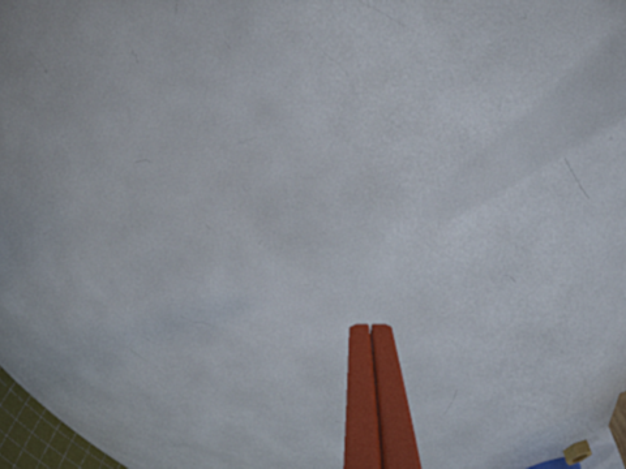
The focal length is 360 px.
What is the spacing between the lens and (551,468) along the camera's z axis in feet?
0.797

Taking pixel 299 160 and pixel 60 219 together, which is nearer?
pixel 299 160

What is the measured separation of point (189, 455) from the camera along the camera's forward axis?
0.294 m

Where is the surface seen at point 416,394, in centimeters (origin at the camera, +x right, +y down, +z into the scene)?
(6.1, 9.7, 19.7)

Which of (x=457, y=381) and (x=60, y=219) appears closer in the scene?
(x=60, y=219)

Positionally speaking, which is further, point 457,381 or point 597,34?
point 457,381

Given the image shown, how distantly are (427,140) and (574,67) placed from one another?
0.065 meters

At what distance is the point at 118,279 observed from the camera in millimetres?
176

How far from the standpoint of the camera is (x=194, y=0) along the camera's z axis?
0.104m

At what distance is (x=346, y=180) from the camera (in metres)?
0.133

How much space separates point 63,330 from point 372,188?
23.7cm

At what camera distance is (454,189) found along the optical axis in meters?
0.129

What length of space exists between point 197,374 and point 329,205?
147 millimetres

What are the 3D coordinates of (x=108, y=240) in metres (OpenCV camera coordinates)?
(-0.103, 0.003, 0.163)

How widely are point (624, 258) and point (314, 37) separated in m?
0.175

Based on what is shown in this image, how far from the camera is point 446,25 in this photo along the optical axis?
0.326 ft

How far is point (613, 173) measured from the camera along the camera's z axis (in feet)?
0.374
